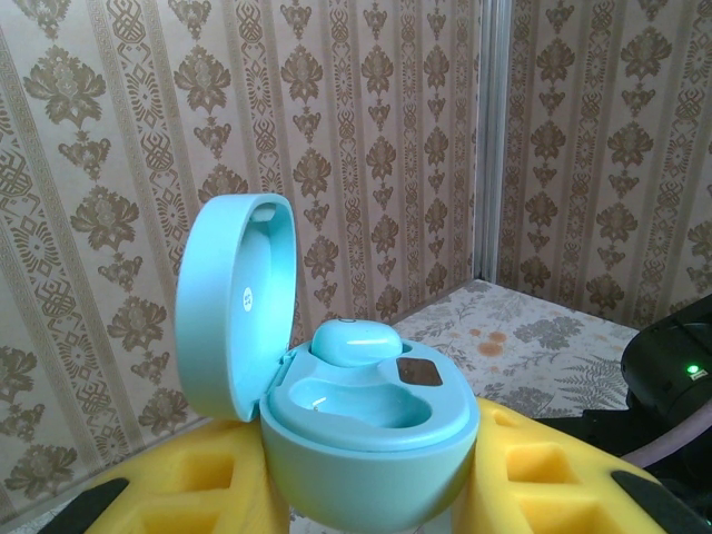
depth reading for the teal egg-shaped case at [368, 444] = 6.1 cm.
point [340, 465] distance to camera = 6.1 cm.
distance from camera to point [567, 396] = 58.9 cm.
